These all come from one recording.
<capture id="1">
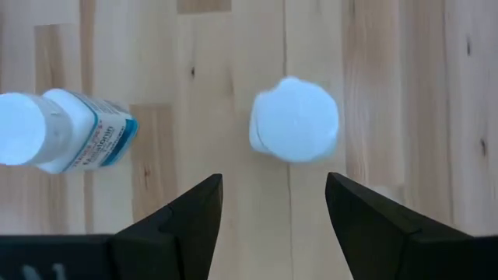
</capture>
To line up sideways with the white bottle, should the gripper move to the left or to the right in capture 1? left
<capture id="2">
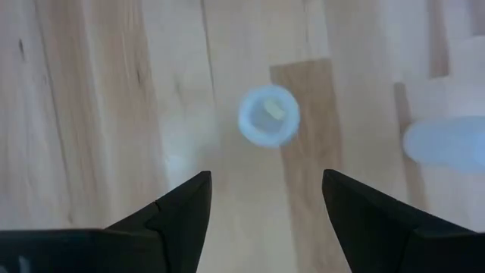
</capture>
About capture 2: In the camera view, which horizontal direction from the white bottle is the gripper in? left
